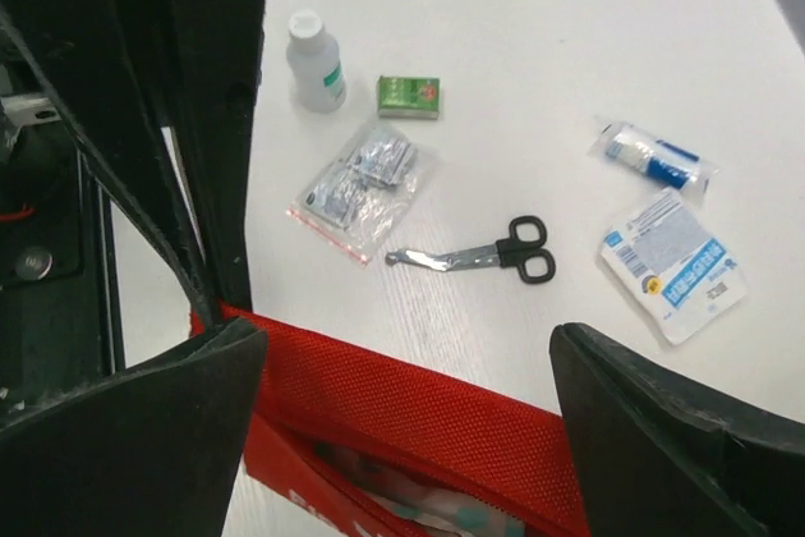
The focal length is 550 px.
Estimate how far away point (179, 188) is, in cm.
14.8
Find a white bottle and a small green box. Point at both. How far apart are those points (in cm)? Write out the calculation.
White bottle: pixel (313, 56), depth ~ 45.1 cm
Small green box: pixel (406, 92), depth ~ 51.3 cm
Offset across the image ~ 7.6 cm
Depth offset = 51.3 - 45.1 = 6.2 cm
Straight-line distance = sqrt(offset across the image**2 + depth offset**2) = sqrt(7.6**2 + 6.2**2) = 9.8 cm
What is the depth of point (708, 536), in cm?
7.2
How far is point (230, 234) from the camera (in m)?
0.16
